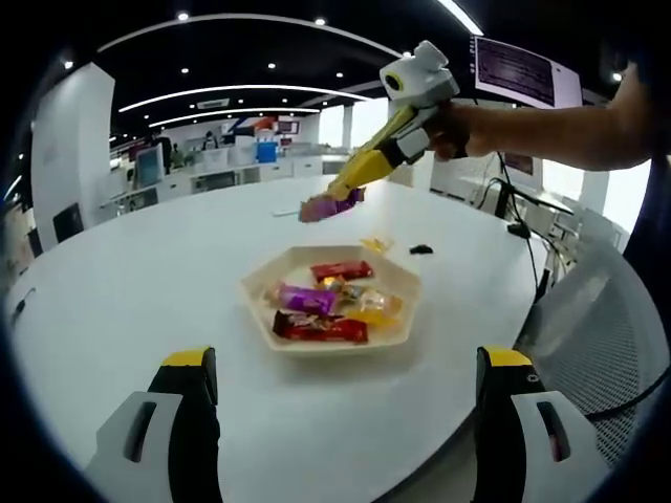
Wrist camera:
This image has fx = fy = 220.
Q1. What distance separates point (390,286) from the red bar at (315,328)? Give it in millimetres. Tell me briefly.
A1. Best guess: 131 millimeters.

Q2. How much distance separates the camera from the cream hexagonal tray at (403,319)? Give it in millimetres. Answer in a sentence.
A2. It's roughly 228 millimeters from the lens.

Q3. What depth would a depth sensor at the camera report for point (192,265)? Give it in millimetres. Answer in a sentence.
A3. I'd estimate 329 millimeters.

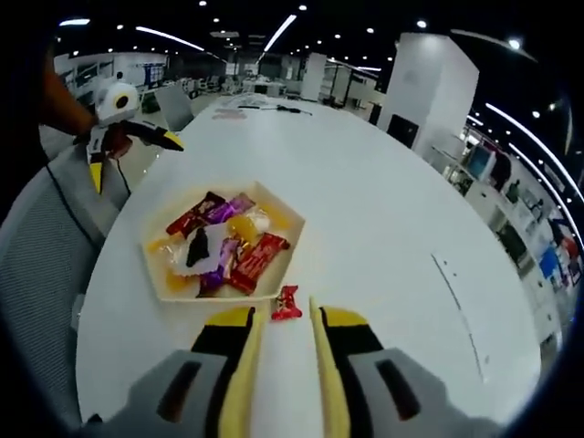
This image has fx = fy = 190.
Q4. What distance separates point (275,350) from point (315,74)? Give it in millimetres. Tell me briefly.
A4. Best guess: 6690 millimeters.

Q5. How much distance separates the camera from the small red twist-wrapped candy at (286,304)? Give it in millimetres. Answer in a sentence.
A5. It's roughly 189 millimeters from the lens.

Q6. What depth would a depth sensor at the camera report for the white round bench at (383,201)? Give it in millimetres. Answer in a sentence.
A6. I'd estimate 402 millimeters.

